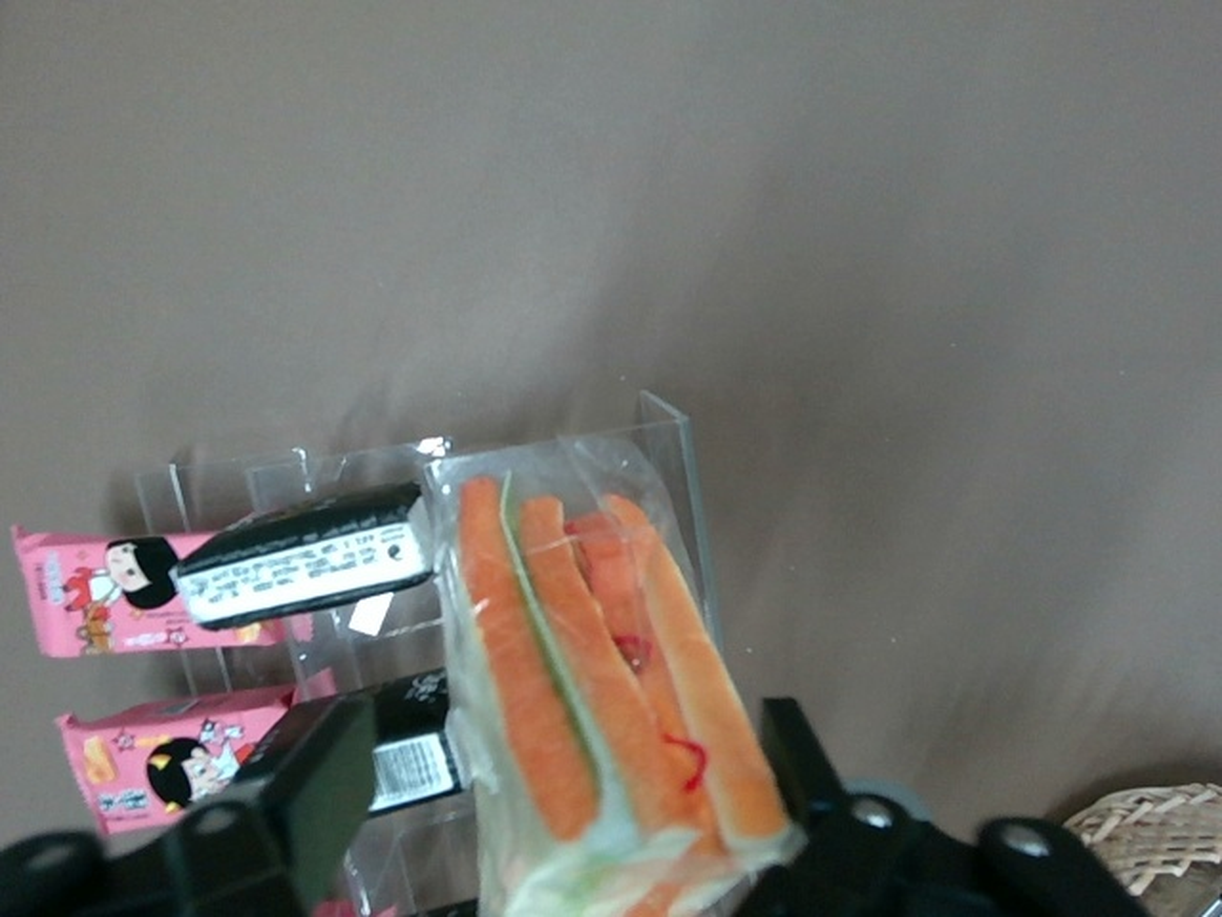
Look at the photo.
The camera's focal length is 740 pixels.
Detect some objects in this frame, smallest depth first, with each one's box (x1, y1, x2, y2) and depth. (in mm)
black snack package: [174, 481, 432, 629]; 222 mm
black snack package: [235, 669, 464, 816]; 233 mm
pink snack package: [11, 525, 284, 657]; 301 mm
pink snack package: [55, 686, 296, 835]; 313 mm
wicker basket: [1065, 783, 1222, 917]; 344 mm
clear acrylic container: [136, 392, 720, 917]; 387 mm

